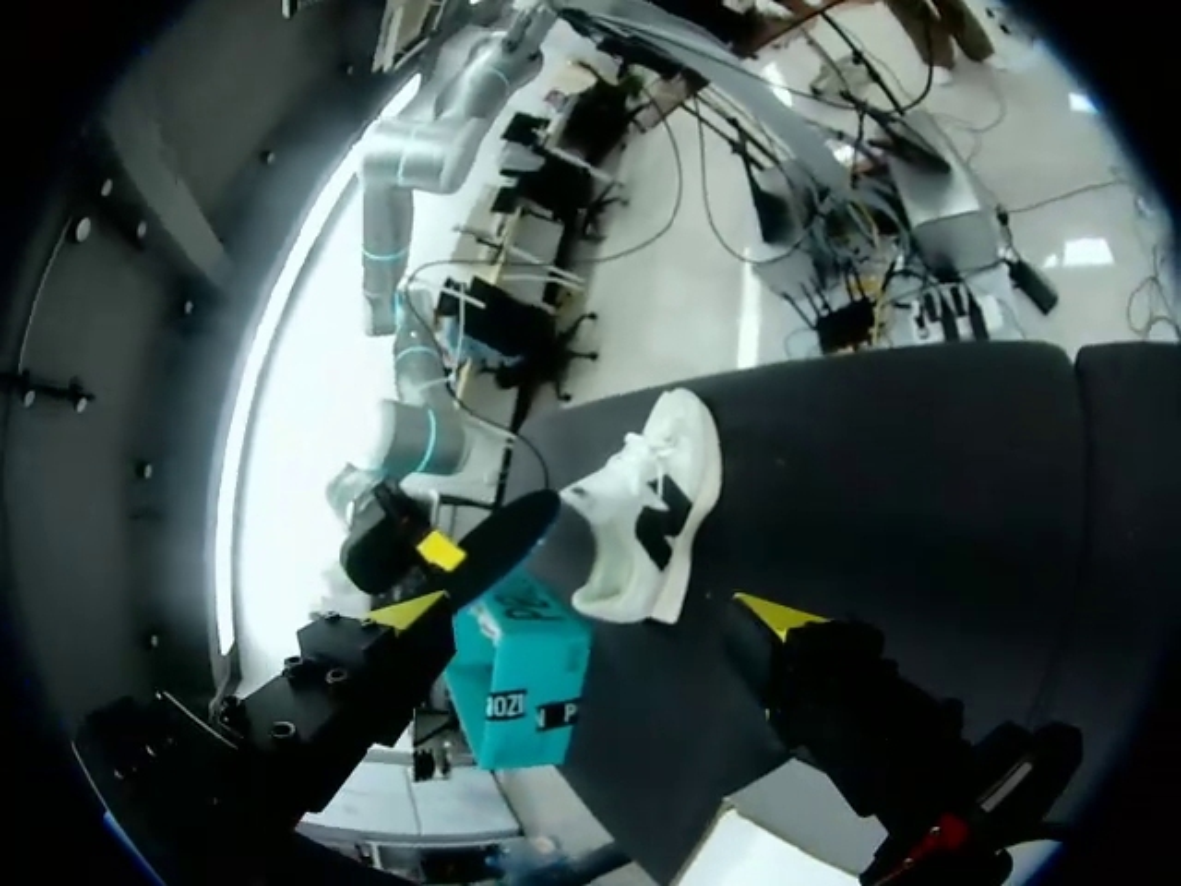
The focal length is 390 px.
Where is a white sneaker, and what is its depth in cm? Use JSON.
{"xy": [646, 502], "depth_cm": 42.1}
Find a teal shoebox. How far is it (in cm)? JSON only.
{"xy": [523, 645], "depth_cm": 51.3}
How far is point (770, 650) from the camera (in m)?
0.078
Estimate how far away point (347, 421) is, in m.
2.813
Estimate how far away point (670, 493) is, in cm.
42.5
